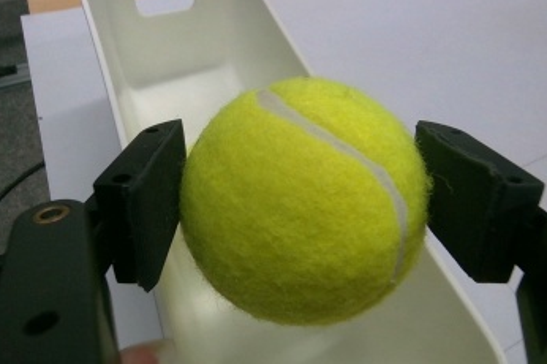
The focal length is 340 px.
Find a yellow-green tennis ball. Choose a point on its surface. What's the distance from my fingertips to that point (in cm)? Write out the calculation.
Where the fingertips would meet: pixel (291, 159), depth ≈ 10.8 cm
Yellow-green tennis ball: pixel (305, 185), depth ≈ 7.7 cm
Forward = object depth − fingertip depth = 7.7 − 10.8 = -3.1 cm
Right of the fingertips ≈ 0.2 cm
Down from the fingertips ≈ 0.7 cm
Straight-line distance = √(forward² + right² + down²) = √((-3.1)² + 0.2² + 0.7²) = 3.2 cm
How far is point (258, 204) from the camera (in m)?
0.080
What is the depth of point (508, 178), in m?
0.075
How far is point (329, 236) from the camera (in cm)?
7.7
